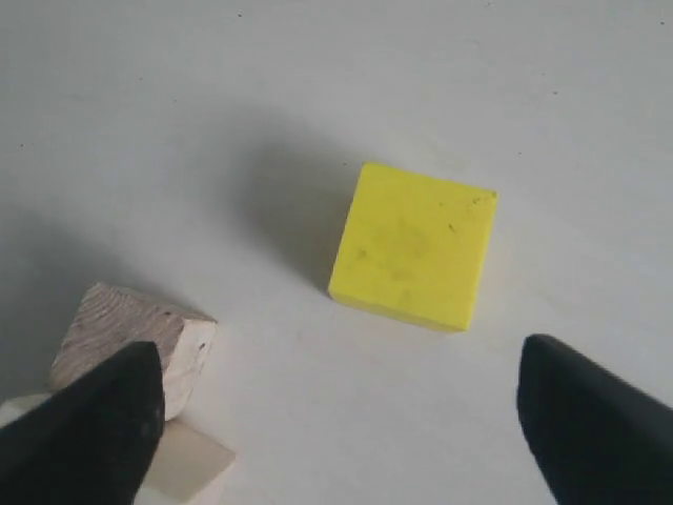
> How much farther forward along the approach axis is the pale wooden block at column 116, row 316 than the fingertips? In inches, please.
4.2 in.
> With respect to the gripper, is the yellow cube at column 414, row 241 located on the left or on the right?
Right.
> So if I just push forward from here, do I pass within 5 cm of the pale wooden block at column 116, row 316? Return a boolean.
False
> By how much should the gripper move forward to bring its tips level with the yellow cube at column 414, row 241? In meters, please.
0.103 m.
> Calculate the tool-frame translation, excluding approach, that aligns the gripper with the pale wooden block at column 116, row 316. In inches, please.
Left 3.9 in and down 1.7 in.
